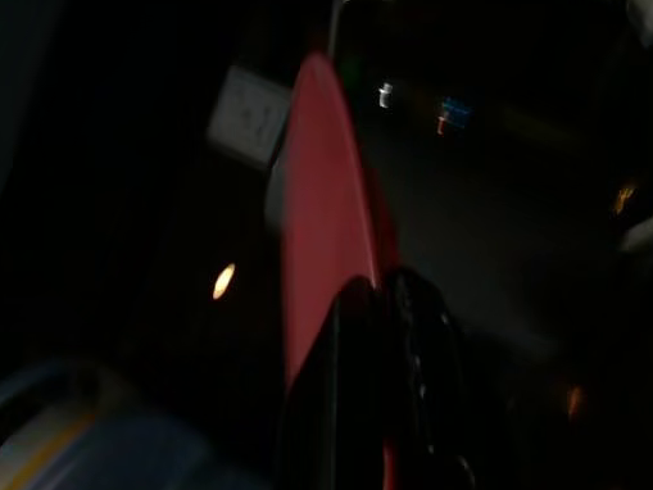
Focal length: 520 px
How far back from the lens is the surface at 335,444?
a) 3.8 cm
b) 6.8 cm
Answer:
b
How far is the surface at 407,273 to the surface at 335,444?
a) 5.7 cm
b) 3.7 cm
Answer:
b
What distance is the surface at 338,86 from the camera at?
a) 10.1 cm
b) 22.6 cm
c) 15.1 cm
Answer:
c
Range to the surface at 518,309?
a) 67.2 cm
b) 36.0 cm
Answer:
b
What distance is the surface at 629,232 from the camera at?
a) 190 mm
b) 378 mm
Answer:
b
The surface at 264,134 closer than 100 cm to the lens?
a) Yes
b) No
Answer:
a
